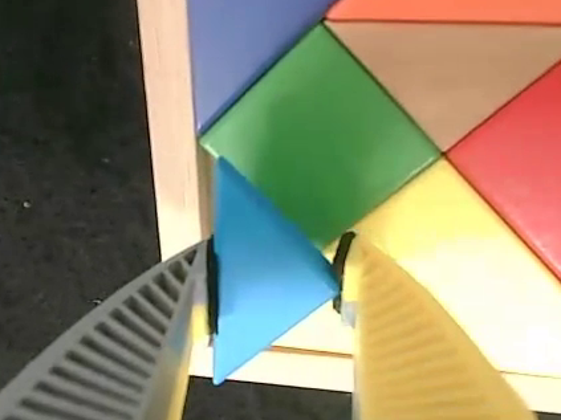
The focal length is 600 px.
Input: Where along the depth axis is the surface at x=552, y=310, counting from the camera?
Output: roughly 13 cm
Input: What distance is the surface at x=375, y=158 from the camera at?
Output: roughly 12 cm
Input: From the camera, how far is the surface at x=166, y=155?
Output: roughly 13 cm
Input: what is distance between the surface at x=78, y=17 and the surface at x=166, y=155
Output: roughly 3 cm
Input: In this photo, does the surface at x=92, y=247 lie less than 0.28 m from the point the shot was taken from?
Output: yes
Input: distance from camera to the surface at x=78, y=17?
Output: roughly 12 cm
